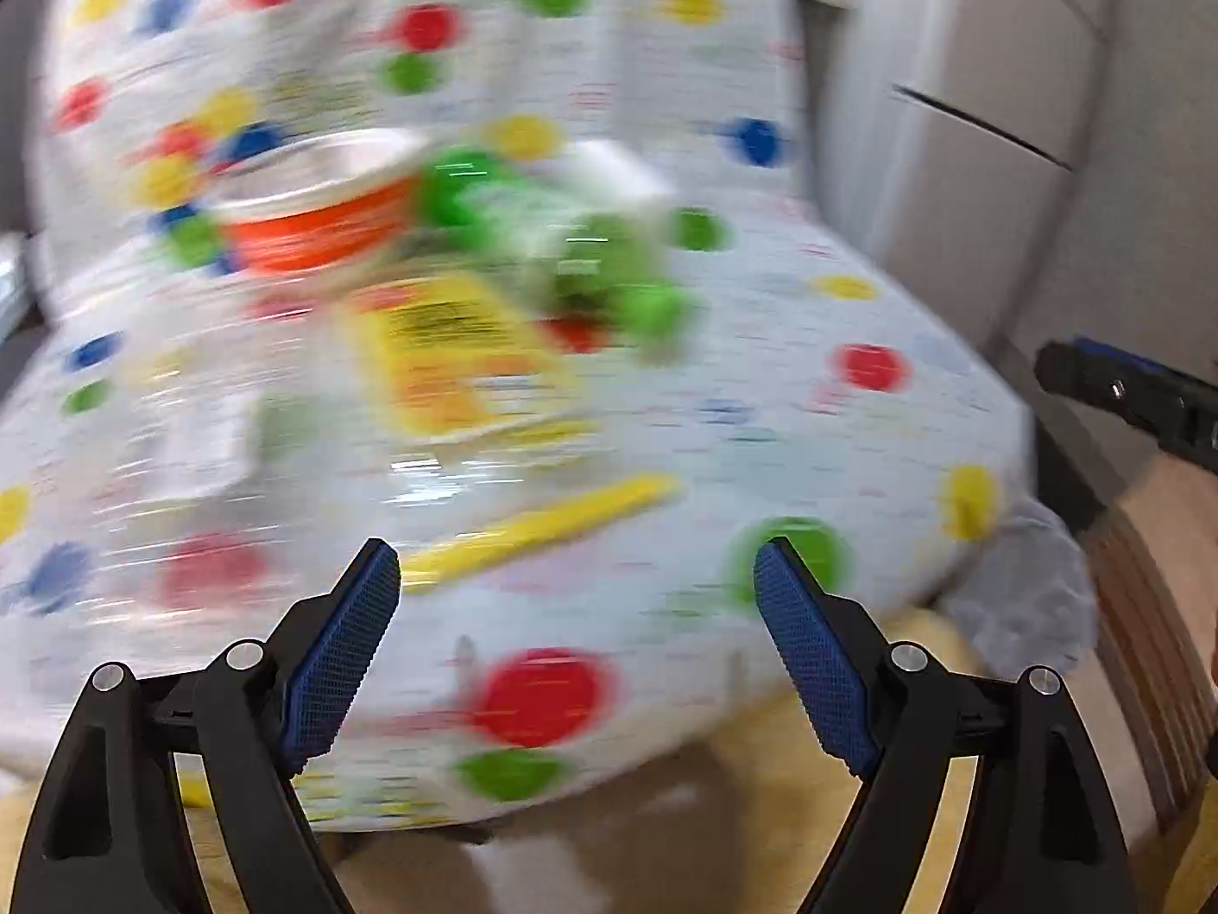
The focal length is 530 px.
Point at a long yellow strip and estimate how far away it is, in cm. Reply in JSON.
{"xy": [590, 510], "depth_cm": 19.5}
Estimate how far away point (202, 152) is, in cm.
29.8
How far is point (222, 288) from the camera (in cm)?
31.6
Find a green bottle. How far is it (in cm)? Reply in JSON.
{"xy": [576, 257], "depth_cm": 26.5}
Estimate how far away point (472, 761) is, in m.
0.156
